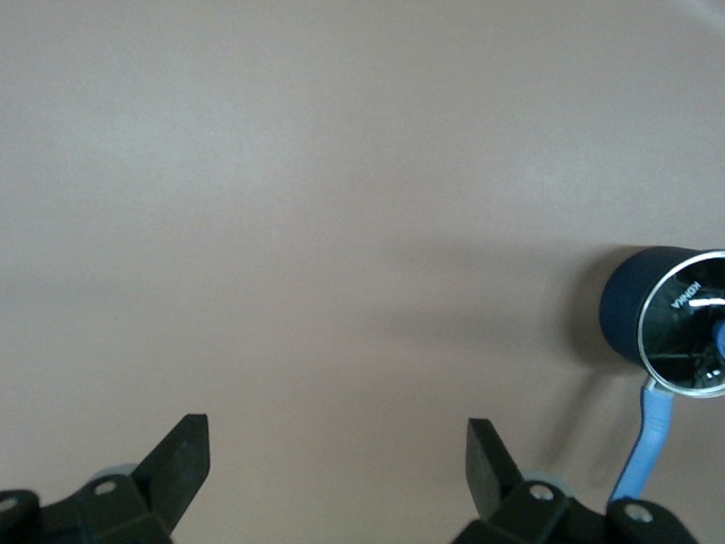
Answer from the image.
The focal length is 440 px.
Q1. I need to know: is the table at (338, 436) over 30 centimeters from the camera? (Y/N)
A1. Y

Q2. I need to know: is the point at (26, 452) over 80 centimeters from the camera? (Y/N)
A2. N

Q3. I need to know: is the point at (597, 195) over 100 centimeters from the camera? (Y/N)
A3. N

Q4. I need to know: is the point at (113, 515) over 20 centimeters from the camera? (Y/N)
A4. N

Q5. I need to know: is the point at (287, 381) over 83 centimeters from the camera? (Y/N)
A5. N

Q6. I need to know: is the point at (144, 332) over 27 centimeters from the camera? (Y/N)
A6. Y

